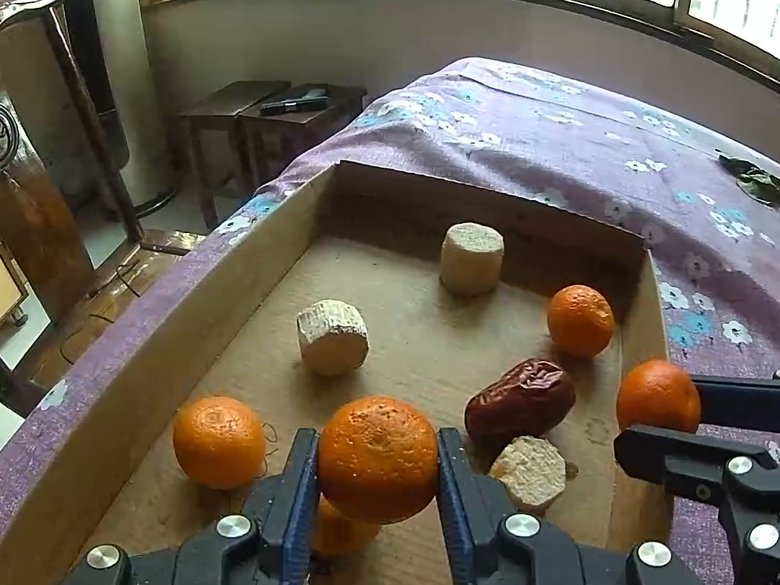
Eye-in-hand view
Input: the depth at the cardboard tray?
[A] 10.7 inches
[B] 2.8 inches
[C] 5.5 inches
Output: [A]
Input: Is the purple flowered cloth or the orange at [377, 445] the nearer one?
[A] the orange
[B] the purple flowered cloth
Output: [A]
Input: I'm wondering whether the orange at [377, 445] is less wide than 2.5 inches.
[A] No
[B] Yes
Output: [B]
